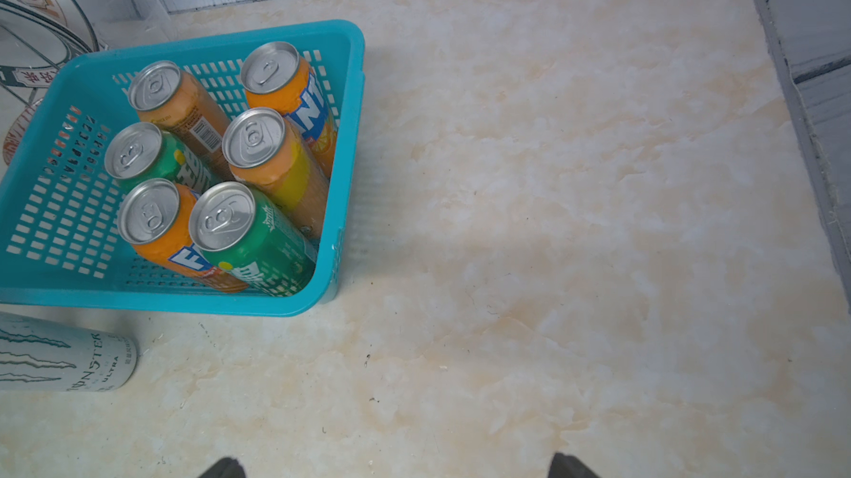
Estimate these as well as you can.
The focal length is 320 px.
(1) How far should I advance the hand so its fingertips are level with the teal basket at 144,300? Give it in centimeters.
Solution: 14.5 centimeters.
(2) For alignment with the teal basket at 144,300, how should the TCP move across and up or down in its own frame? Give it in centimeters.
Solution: Left by 19.3 centimeters and down by 3.4 centimeters.
